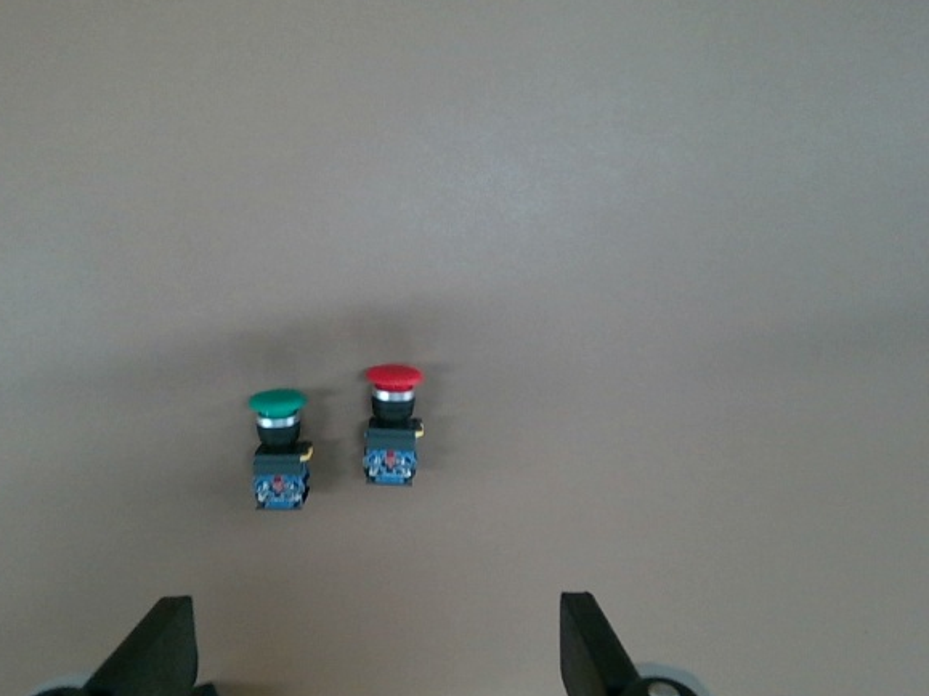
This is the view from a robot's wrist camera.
Find the left/right offset of the green-capped button located at (278,404) relative to the tips of the gripper. Reply in plain English. Measured sideways from the fingers, the position of the green-capped button located at (278,404) is 81 mm left.
How much up or down, in gripper terms, separates the jaws' aim from the red button located at (395,377)? Reply in plain English. The gripper's vertical error to the red button located at (395,377), expressed in its own frame, is 32 mm up.
Determine the vertical component, in the gripper camera image, of the green-capped button located at (278,404)'s offset from the gripper's pointing line. Reply in plain English. For the arm to point straight at the green-capped button located at (278,404), its up/down shift in the gripper's own frame is 13 mm up.
